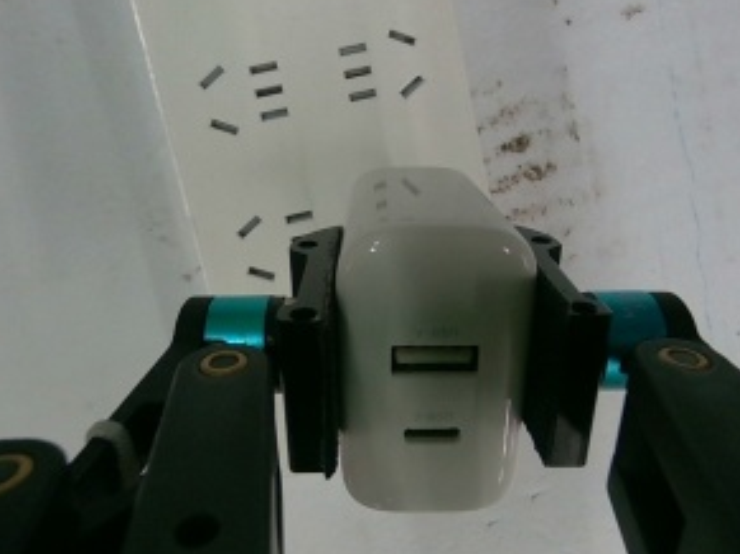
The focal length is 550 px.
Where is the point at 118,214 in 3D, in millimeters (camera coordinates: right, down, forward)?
(-81, -20, 178)

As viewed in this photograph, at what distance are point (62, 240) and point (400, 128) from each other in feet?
0.375

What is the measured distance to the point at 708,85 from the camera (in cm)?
19.2

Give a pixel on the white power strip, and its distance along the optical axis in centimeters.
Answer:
[324, 110], 15.3 centimeters

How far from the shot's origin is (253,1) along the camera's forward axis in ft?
0.481

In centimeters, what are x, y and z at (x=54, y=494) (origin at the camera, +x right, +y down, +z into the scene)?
(-3.1, 2.2, 5.4)

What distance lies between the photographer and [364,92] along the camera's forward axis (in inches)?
6.04

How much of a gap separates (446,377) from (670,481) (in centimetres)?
3.6

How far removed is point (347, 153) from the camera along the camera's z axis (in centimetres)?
15.5

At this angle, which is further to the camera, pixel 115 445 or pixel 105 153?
pixel 105 153

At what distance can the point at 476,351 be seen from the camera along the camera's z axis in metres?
0.089

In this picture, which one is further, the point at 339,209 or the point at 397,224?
the point at 339,209

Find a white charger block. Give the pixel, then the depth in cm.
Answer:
(436,351), 8.9 cm

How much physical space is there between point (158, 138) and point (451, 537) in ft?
0.572

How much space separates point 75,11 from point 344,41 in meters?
0.086

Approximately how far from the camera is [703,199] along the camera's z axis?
19.8 centimetres

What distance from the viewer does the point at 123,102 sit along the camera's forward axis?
0.173 m

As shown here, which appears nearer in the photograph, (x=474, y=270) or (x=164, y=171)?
(x=474, y=270)

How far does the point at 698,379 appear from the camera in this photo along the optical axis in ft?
0.229
